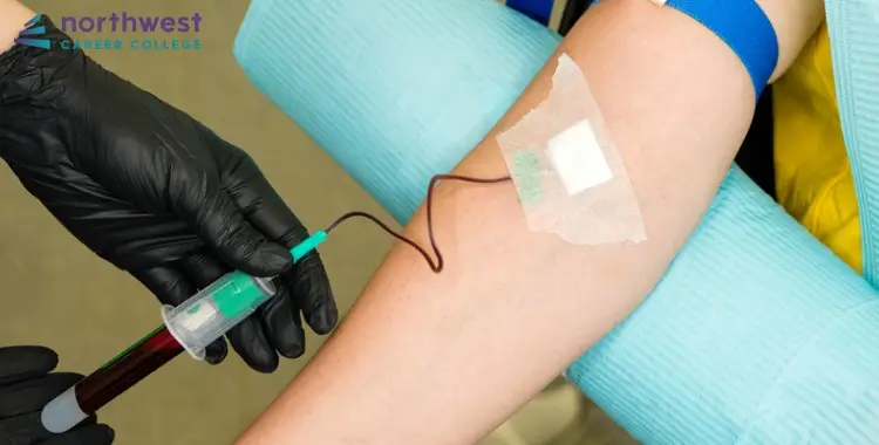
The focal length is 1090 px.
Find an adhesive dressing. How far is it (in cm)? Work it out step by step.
Pixel: (570, 166)
Endpoints: (558, 59), (600, 244)
Size in pixels = sqrt((600 - 558)**2 + (244 - 59)**2) = 190 px
Real size ~ 8.1 cm
Depth = focal length * real size / size in pixels = 1090 * 8.1 / 190 = 46.5 cm
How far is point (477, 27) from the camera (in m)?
0.521
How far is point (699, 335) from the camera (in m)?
0.477
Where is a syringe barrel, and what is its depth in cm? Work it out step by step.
Pixel: (216, 310)
Endpoints: (174, 336), (270, 278)
Size in pixels = sqrt((270 - 174)**2 + (336 - 278)**2) = 112 px
Real size ~ 5.3 cm
Depth = focal length * real size / size in pixels = 1090 * 5.3 / 112 = 51.6 cm
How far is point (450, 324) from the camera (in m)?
0.467
